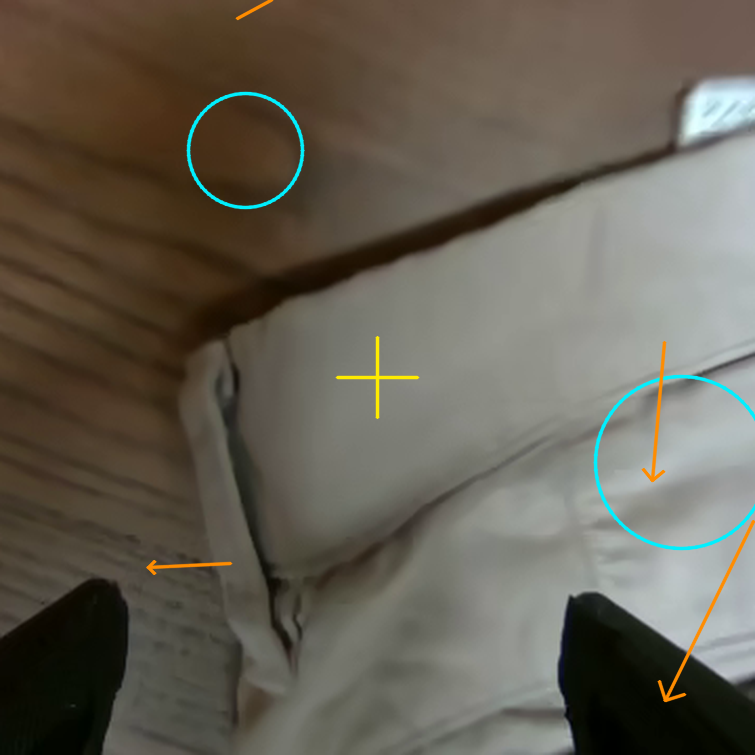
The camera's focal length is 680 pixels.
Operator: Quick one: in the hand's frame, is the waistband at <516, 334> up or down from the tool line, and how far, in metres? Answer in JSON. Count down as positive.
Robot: {"down_m": -0.025}
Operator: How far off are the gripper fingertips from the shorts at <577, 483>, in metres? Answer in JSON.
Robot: {"value_m": 0.059}
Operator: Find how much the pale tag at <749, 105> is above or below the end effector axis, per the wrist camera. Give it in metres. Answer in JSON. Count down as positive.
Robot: {"down_m": -0.062}
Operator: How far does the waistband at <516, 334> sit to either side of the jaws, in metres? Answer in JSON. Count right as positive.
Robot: {"right_m": 0.031}
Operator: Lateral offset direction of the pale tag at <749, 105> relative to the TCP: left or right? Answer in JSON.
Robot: {"value": "right"}
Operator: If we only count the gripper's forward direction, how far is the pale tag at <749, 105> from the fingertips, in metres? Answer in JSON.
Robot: {"value_m": 0.068}
